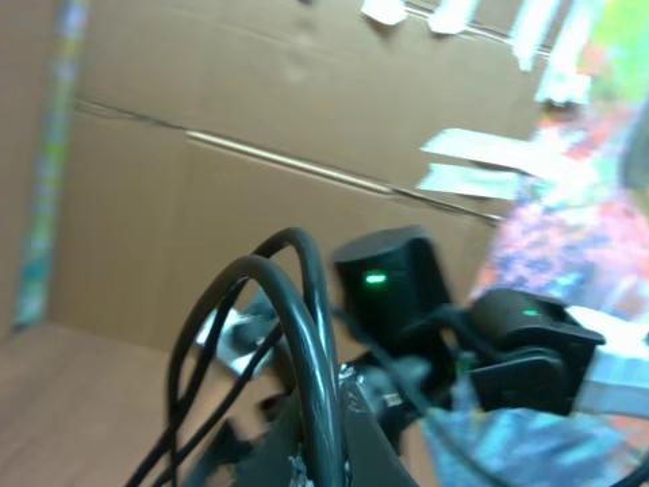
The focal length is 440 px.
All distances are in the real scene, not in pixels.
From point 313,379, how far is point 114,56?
32.98 inches

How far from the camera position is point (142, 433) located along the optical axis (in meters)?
0.678

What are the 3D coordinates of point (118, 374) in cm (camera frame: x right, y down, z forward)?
(-36.9, 23.4, 79.2)

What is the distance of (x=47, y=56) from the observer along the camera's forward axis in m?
0.692

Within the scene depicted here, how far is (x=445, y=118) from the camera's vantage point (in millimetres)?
771

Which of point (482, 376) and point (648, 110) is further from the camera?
point (648, 110)

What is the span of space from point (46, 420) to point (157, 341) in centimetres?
25.9

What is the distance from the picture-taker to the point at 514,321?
0.276 meters

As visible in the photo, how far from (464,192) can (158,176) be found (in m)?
0.560

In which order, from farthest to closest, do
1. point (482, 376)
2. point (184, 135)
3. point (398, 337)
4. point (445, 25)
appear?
point (184, 135), point (445, 25), point (398, 337), point (482, 376)

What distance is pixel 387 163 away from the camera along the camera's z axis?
79.4 cm

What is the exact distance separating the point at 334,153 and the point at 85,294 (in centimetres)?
55.7

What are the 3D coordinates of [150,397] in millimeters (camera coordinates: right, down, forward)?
(-297, 263, 757)

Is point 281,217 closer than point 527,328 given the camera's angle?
No

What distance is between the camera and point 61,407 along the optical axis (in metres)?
0.682

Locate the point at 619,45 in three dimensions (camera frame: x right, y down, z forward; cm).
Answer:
(50.9, -34.1, 73.6)

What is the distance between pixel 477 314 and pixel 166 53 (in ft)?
2.271

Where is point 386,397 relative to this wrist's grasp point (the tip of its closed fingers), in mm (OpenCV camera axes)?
(37, 60, 173)

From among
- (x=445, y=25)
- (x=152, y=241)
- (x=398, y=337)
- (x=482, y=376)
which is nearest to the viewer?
(x=482, y=376)

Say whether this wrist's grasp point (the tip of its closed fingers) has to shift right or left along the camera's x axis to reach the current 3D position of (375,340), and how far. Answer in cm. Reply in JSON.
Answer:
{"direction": "right", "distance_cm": 3.2}

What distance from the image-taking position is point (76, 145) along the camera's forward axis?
79.0cm

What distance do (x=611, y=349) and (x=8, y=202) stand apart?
0.819m

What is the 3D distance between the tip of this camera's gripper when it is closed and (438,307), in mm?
204

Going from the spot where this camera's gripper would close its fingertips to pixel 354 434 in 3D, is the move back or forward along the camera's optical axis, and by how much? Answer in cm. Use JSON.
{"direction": "back", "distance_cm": 2.8}

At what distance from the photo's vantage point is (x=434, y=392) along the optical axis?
0.290m

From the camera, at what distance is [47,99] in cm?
72.7

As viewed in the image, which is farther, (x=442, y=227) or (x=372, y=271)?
(x=442, y=227)
